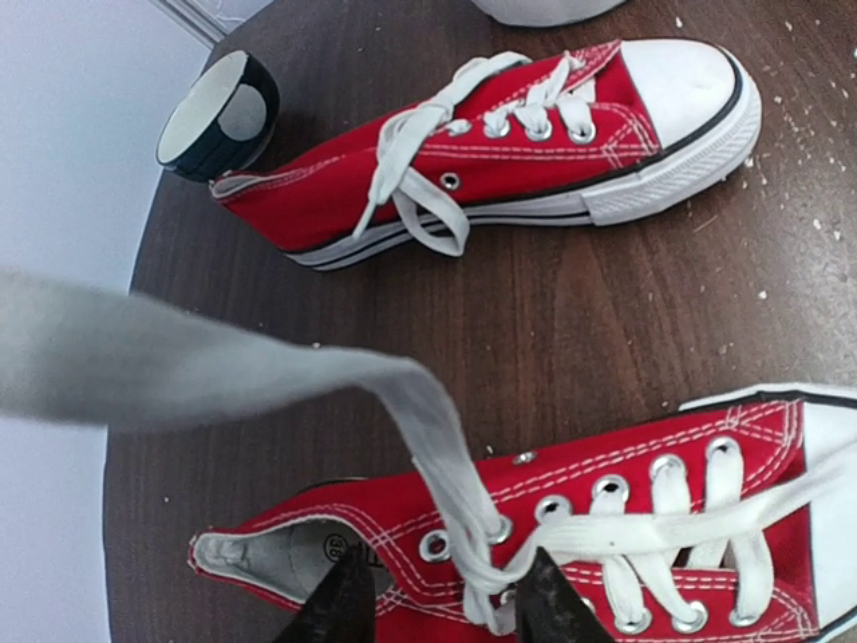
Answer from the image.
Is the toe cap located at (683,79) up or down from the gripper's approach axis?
Up
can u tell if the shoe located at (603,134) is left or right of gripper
Right
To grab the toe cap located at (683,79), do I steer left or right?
Right
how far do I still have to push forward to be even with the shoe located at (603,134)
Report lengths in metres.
0.096 m
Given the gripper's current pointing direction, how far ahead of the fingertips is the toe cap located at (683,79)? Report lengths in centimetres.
9.7 cm
